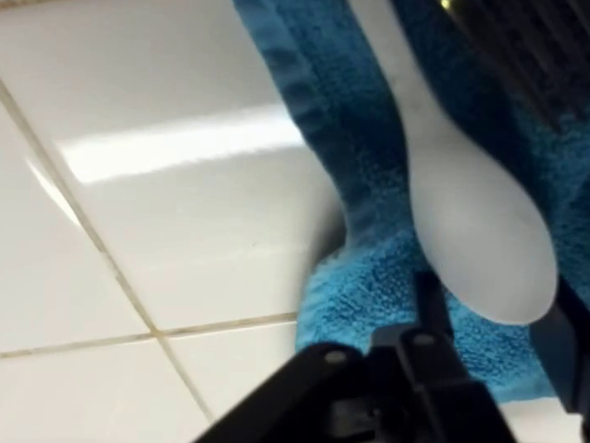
Input: Compare the white spoon located at [479, 216] with the blue towel located at [379, 296]: which one is closer to the camera?
Output: white spoon
Input: How far is the white spoon located at [479, 216] to pixel [134, 119] (inches)?
Output: 3.5
Input: How far does the camera sit from pixel [442, 60] (inches)?
Output: 5.1
